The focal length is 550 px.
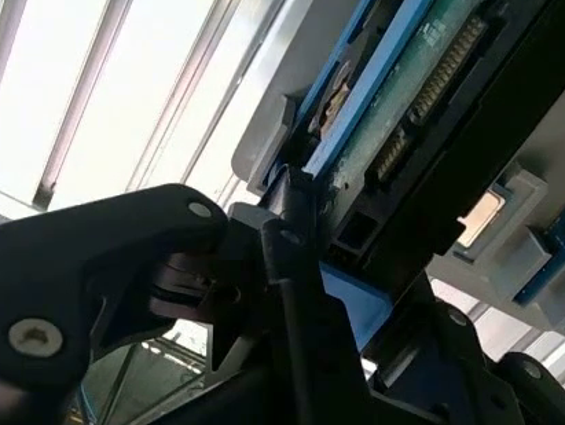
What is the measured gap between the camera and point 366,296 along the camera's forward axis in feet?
0.390

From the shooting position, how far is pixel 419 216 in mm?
116

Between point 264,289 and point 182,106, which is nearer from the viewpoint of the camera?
point 264,289

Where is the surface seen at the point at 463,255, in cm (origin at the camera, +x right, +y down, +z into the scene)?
(9.2, 2.2, 27.3)

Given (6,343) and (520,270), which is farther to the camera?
(520,270)

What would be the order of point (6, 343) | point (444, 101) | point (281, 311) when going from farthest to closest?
1. point (444, 101)
2. point (281, 311)
3. point (6, 343)

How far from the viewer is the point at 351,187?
0.126 meters

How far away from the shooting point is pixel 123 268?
0.091 m

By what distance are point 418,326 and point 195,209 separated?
56 mm

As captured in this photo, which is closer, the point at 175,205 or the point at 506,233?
the point at 175,205

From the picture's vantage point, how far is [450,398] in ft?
0.309

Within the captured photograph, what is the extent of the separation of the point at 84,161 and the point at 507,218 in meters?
0.212

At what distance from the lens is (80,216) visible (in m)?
0.092

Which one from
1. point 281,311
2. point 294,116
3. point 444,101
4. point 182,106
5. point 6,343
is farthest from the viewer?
point 182,106

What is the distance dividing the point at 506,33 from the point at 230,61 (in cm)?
17.1

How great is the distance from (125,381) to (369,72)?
1400 mm

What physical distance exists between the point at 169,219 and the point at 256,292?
2.2cm

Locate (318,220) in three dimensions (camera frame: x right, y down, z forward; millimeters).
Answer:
(9, 2, 137)

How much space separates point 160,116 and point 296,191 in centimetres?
14.4

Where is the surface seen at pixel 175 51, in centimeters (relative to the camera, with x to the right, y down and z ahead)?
(-4.8, -7.2, 25.5)

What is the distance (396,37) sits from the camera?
137 mm

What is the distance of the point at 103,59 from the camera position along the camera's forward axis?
25.9 cm

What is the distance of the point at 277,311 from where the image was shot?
9.1 centimetres
